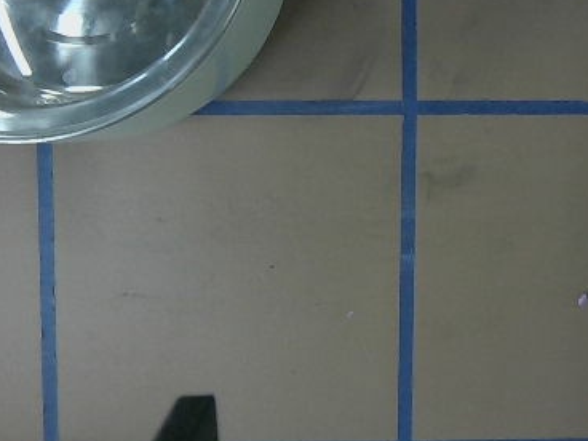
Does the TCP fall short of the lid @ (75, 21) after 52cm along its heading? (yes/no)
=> No.
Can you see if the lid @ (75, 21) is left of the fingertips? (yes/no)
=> Yes.
